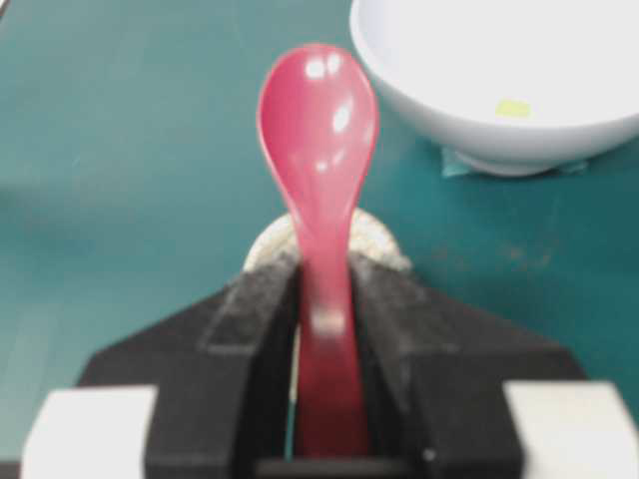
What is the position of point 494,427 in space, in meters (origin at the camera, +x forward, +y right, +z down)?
(0.074, 0.021, 0.021)

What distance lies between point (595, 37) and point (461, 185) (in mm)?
111

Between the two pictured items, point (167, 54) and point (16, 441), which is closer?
point (16, 441)

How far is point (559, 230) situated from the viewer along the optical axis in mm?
285

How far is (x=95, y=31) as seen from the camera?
443 millimetres

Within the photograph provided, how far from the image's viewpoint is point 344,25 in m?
0.412

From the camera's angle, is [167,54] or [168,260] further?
[167,54]

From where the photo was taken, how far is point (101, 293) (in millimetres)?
292

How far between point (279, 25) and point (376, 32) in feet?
0.461

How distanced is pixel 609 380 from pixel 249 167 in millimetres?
194

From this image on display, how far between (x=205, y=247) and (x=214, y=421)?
0.760ft

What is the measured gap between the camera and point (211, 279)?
290 millimetres

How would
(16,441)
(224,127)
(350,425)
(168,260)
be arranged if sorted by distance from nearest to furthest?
(350,425) → (16,441) → (168,260) → (224,127)

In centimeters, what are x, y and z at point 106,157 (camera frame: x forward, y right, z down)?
(35.3, -11.4, -5.0)

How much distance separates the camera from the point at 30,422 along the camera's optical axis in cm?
25.4

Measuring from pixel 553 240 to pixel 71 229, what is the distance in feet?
0.747

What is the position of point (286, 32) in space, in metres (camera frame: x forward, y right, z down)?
(0.415, -0.019, -0.138)

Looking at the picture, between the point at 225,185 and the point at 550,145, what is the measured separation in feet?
0.528

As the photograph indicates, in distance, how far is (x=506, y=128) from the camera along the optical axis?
22.7cm

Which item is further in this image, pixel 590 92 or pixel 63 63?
pixel 63 63

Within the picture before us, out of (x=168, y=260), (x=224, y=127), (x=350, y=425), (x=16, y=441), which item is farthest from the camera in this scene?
(x=224, y=127)

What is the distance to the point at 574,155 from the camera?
0.802 ft

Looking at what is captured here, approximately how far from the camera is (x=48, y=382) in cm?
26.5
